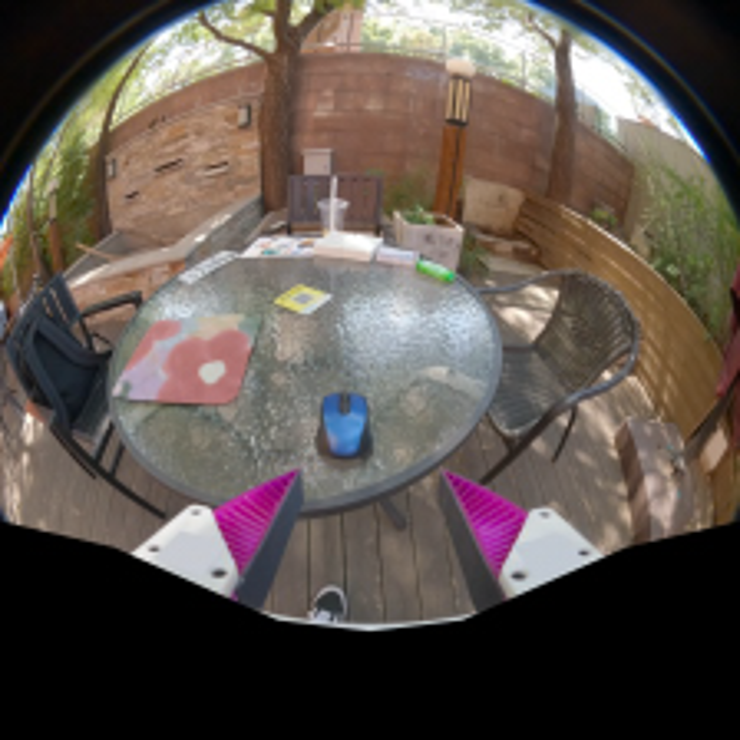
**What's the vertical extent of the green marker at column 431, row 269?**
approx. 21 millimeters

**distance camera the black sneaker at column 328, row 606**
approx. 676 millimeters

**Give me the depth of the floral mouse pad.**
approx. 406 millimeters

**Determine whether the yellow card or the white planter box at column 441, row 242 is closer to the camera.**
the yellow card

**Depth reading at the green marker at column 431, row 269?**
approx. 641 millimeters

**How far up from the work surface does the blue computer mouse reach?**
approx. 34 millimeters

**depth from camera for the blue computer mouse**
approx. 307 millimeters

